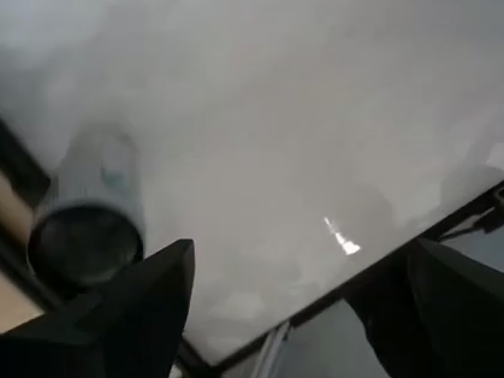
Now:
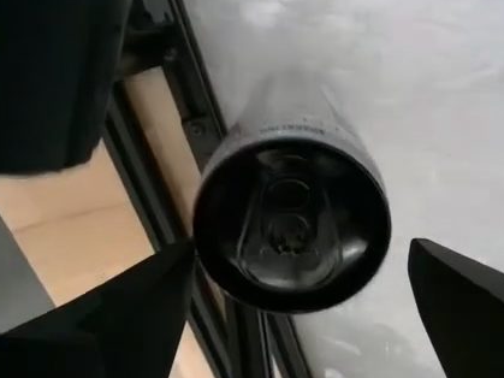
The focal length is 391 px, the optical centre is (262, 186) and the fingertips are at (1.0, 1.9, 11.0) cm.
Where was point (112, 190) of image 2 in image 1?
out of view
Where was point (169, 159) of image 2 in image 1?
[9, 218]
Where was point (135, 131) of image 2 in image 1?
out of view
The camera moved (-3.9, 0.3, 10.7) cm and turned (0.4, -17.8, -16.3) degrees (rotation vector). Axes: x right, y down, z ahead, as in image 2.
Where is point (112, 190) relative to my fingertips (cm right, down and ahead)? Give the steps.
In image 1: out of view, so can't triangulate
Depth ~ 27.8 cm
Right of the camera = (x - centre x) * depth / focal length = (112 - 262) * 27.8 / 391 = -10.7 cm
Down from the camera = (y - centre y) * depth / focal length = (190 - 186) * 27.8 / 391 = 0.3 cm
Offset = (right, down, depth) - fingertips = (-10.7, 0.3, 27.8) - (1.0, 1.9, 11.0) = (-11.7, -1.6, 16.8) cm
Would the fingertips close on that exact spot? no
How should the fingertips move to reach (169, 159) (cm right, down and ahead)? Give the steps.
In image 1: (9, 218)
Lens distortion: small, but the parallax is too slight for a reliable depth
Depth ~ 26.8 cm
Right of the camera = (x - centre x) * depth / focal length = (169 - 262) * 26.8 / 391 = -6.4 cm
Down from the camera = (y - centre y) * depth / focal length = (159 - 186) * 26.8 / 391 = -1.9 cm
Offset = (right, down, depth) - fingertips = (-6.4, -1.9, 26.8) - (1.0, 1.9, 11.0) = (-7.4, -3.8, 15.8) cm
Would the fingertips close on that exact spot? no
